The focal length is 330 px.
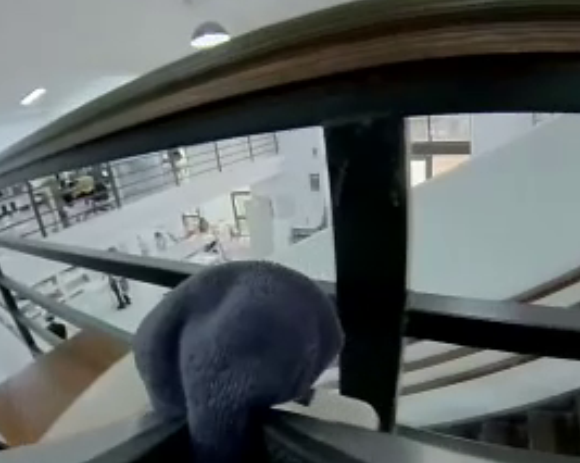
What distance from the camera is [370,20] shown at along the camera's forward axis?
6.85 inches

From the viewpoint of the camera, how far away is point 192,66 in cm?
23.3

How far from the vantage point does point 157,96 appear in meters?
0.256

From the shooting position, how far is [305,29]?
19.0 cm
